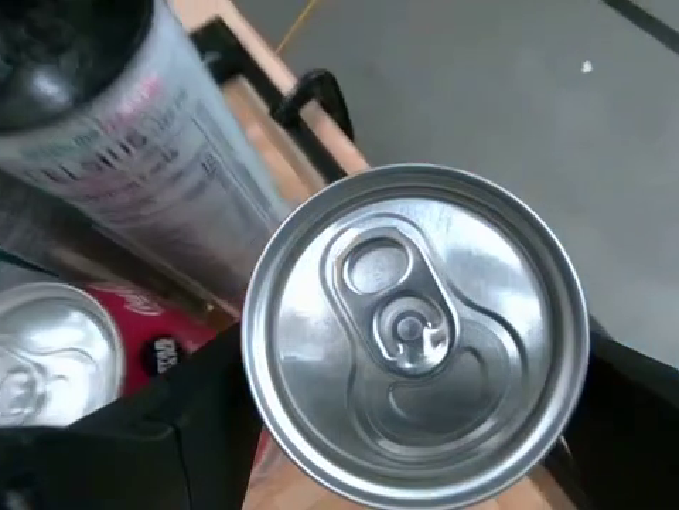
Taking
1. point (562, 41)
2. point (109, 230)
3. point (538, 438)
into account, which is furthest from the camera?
point (562, 41)

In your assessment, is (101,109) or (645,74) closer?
(101,109)

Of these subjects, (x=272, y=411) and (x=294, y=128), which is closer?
(x=272, y=411)

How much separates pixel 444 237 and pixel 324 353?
0.100 ft

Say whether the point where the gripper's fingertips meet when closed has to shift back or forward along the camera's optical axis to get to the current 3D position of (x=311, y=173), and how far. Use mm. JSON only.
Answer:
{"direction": "forward", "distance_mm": 372}

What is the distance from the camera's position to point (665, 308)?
3.613 feet

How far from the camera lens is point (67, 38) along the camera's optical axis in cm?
11.0

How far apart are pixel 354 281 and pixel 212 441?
0.04m

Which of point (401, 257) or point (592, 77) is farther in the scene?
point (592, 77)

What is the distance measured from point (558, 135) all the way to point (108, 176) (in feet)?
4.93

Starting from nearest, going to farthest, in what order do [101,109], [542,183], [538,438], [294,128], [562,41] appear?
[538,438], [101,109], [294,128], [542,183], [562,41]

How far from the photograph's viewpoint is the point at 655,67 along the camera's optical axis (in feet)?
4.59

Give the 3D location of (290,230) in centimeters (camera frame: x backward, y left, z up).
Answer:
(-8.6, 0.9, 0.5)

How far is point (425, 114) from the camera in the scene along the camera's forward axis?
4.947 ft

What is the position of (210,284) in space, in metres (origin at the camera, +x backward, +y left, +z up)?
(-0.173, 0.048, -0.011)

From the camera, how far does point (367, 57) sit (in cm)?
166.2

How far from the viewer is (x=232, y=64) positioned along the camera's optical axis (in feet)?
1.81

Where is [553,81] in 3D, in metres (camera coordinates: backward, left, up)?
(-1.456, -0.710, 0.574)

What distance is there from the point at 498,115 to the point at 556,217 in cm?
40.5

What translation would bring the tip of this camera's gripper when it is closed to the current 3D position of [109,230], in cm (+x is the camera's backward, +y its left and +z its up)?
(-2.8, 8.4, 2.6)

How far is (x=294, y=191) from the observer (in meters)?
0.48

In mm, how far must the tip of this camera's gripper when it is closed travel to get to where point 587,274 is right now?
1253

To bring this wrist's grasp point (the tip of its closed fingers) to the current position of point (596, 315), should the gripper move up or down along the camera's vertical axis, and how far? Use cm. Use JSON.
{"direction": "down", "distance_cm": 13.7}

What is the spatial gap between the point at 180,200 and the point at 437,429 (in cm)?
9.0

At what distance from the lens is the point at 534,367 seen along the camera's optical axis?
0.08 metres

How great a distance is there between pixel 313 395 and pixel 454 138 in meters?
1.47

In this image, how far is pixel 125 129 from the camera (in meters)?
0.10
